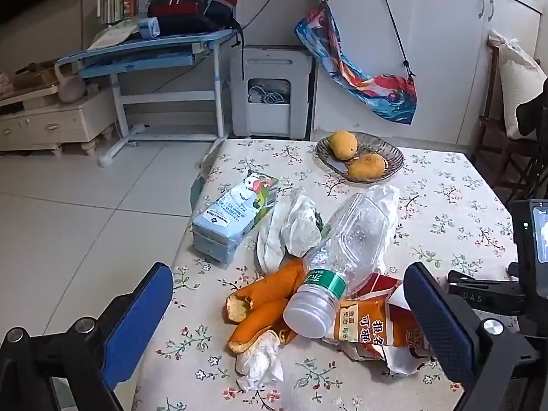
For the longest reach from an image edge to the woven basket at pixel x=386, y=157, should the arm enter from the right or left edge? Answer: left
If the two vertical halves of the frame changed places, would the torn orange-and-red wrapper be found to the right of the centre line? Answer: no
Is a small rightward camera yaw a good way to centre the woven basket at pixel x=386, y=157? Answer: yes
